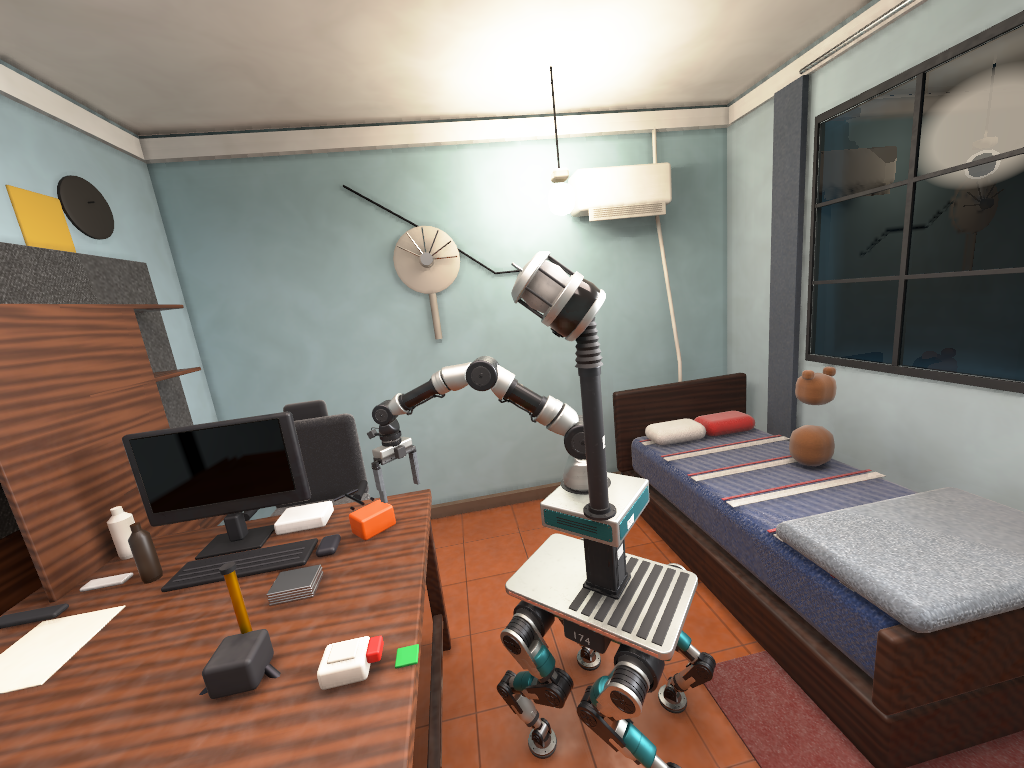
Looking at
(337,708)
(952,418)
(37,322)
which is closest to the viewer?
(337,708)

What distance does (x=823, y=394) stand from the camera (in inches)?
77.74

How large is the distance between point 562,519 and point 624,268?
228.1cm

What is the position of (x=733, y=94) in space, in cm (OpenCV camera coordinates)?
(148.6, -194.2, 268.9)

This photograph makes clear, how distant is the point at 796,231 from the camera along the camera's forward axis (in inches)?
93.51

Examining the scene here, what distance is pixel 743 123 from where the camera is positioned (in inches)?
106.77

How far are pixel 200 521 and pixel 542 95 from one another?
121.54 inches

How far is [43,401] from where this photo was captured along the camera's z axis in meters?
1.31

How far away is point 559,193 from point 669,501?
1.91 metres

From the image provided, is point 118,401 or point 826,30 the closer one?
point 118,401

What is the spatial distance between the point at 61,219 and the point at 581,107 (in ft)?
9.19

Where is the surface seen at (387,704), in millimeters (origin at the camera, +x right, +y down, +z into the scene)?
(-252, 648, 810)

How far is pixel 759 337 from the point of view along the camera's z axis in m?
2.84

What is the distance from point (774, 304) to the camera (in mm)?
2610

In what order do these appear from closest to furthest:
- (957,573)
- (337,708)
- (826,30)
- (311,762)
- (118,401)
(311,762)
(337,708)
(957,573)
(118,401)
(826,30)

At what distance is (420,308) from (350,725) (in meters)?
2.33

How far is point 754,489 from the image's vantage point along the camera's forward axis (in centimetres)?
197.3

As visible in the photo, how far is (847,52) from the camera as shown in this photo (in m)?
2.00

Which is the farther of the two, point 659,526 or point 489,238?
point 489,238

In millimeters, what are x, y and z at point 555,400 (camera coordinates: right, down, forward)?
(132, 50, 1216)

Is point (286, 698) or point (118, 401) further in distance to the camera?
point (118, 401)

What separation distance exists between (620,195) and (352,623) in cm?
269.0

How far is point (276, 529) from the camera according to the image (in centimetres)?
149.9
